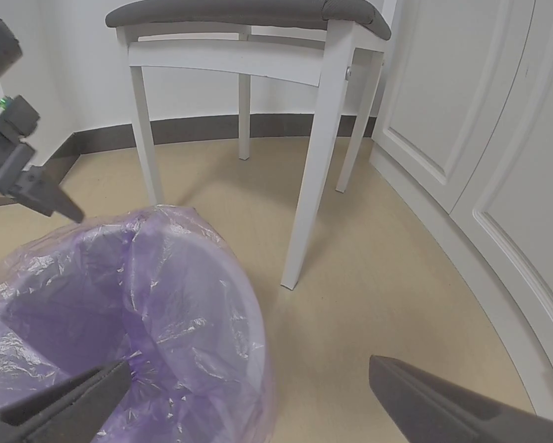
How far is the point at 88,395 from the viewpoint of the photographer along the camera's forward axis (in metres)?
0.052

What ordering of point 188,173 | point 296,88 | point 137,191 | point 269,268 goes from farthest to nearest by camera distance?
point 296,88
point 188,173
point 137,191
point 269,268

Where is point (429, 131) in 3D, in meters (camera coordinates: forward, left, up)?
(0.593, -0.391, 0.227)

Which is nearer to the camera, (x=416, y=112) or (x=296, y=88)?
(x=416, y=112)

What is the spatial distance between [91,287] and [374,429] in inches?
16.42

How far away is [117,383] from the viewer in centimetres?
6.9

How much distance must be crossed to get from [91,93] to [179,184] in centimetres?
47.0

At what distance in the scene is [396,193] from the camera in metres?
0.760

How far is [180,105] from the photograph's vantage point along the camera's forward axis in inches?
31.55

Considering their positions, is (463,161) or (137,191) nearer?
(463,161)

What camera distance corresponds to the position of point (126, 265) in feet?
0.723

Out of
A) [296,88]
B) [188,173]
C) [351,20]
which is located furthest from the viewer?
[296,88]

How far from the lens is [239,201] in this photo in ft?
2.136

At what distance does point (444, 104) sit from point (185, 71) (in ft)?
2.451

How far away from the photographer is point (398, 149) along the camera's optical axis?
716 millimetres

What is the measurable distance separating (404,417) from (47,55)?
1068mm

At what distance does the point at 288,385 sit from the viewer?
34.5 centimetres

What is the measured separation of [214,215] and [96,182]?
43.2cm

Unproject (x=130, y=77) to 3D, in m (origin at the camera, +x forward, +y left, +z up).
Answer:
(0.348, 0.232, 0.239)

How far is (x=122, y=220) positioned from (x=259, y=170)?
581mm

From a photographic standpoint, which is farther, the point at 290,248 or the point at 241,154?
the point at 241,154

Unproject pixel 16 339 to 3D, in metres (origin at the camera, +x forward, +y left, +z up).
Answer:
(0.125, 0.199, -0.090)

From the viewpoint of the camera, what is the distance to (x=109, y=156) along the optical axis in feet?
2.618
